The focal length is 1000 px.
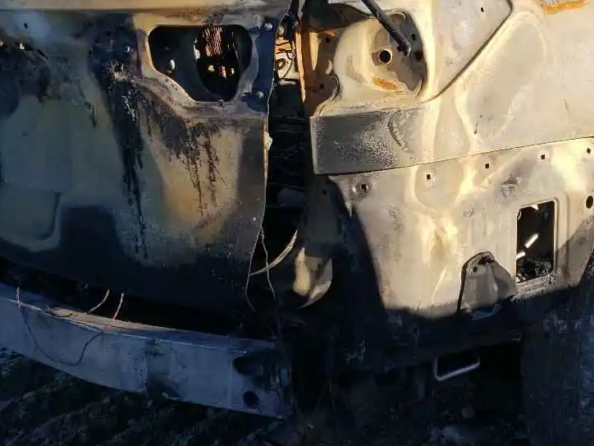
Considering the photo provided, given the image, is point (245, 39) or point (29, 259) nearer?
point (245, 39)

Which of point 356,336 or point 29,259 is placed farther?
point 29,259

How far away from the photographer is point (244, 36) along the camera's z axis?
231cm

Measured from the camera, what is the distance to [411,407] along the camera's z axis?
346cm

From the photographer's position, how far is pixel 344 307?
2308mm

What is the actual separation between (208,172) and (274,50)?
0.33 m

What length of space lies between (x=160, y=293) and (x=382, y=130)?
2.36 ft

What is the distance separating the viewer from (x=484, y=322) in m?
2.40

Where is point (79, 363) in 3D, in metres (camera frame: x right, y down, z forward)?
(-0.55, 0.35, 2.65)

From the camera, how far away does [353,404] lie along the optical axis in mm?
2444

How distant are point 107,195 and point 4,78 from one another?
46 centimetres

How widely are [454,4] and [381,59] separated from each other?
0.23m

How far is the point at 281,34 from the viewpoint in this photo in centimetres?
228

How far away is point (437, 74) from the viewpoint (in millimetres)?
2255

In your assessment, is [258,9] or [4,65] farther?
[4,65]

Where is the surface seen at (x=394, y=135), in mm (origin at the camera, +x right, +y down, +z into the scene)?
(215, -194, 2196)

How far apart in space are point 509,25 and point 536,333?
2.74 ft

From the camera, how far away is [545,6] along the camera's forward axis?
96.2 inches

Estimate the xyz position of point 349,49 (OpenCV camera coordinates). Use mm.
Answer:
(119, -393, 2243)

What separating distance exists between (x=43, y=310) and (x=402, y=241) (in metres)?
1.04

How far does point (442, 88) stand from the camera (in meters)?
2.25
